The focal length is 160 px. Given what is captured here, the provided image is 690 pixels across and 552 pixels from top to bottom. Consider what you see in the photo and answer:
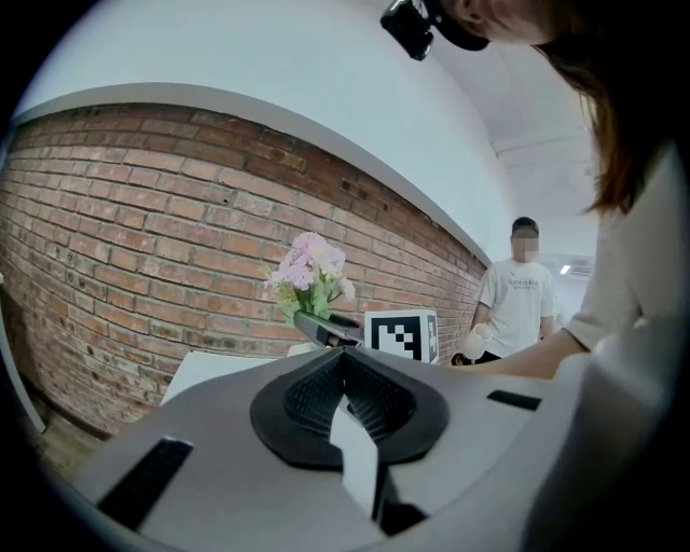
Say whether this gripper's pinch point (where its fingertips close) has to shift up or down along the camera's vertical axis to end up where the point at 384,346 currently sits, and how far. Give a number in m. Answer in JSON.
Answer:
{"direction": "down", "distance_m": 0.022}

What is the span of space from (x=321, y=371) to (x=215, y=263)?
1.467ft

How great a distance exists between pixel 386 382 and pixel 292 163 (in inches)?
22.37

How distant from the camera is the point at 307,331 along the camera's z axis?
0.228 m

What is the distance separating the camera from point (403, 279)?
71.5cm

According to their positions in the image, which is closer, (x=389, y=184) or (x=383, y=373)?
(x=383, y=373)

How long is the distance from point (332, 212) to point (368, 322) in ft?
1.435

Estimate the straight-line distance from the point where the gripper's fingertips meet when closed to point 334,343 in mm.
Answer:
102

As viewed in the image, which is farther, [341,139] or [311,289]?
[341,139]

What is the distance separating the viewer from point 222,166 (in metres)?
0.343

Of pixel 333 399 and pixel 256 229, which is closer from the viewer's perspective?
pixel 333 399

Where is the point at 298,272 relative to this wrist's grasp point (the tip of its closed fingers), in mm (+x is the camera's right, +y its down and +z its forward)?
(-76, -55, 125)

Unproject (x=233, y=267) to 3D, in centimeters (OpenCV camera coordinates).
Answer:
(-30.3, -1.4, 39.5)

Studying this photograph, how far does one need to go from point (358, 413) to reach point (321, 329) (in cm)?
12.8

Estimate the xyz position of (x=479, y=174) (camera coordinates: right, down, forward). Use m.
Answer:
(0.912, -0.671, 0.810)

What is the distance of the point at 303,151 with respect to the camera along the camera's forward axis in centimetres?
44.4

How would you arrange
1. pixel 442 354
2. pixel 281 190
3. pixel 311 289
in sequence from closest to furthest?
1. pixel 311 289
2. pixel 281 190
3. pixel 442 354

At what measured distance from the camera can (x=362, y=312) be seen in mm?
620

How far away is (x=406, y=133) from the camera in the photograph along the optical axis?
17.97 inches

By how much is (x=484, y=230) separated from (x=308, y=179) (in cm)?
113.0

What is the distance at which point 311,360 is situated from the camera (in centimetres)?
8.9

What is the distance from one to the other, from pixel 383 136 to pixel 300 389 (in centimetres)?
60.9

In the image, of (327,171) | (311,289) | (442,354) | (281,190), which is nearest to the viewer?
(311,289)

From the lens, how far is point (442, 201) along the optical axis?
589mm

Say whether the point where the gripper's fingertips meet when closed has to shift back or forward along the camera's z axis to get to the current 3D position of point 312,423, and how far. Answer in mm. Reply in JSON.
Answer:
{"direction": "back", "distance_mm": 41}

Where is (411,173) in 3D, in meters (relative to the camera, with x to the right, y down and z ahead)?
(0.229, -0.343, 0.483)

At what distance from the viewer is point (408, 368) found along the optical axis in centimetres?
7.8
